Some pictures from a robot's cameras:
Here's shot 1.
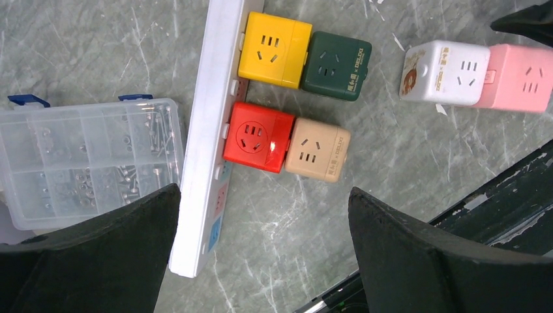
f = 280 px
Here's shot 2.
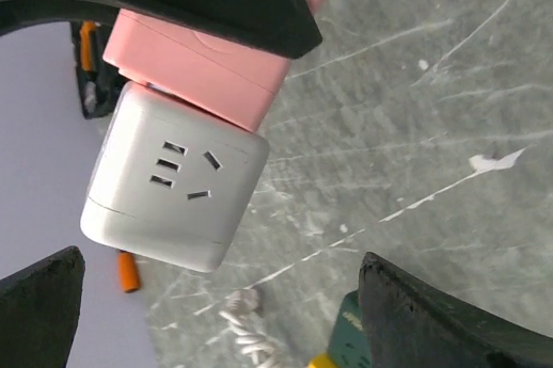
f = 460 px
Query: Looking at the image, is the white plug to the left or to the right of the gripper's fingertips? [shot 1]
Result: right
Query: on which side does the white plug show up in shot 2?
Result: left
